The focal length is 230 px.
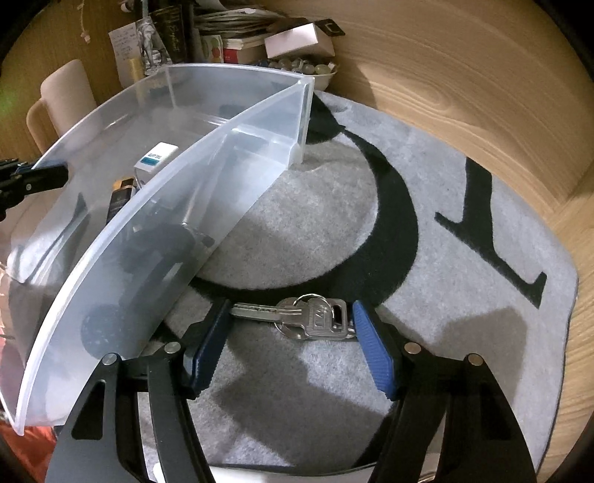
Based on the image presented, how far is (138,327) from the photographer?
0.094 meters

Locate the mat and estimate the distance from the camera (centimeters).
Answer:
(426, 230), 15.7 centimeters

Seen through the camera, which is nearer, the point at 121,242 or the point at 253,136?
the point at 121,242

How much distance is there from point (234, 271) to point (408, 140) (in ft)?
0.759

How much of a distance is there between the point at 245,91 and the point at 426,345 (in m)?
0.221

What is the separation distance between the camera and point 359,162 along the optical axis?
0.190 meters

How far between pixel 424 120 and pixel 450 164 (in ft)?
0.343

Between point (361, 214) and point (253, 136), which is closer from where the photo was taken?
point (253, 136)

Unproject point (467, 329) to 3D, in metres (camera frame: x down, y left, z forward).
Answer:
(0.058, -0.122, 0.117)

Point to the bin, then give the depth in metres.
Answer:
(178, 207), 0.088 metres

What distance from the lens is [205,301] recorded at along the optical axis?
0.400 ft

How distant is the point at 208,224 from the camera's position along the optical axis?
118 millimetres

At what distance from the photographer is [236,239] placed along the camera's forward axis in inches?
5.68

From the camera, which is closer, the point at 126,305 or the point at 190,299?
the point at 126,305

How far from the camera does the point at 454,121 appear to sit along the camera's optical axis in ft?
0.738

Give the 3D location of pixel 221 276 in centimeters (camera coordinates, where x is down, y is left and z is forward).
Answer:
(1.8, 4.1, 13.1)

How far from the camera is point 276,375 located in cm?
10.4

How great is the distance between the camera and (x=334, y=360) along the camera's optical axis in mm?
109

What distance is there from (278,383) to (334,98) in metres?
0.292
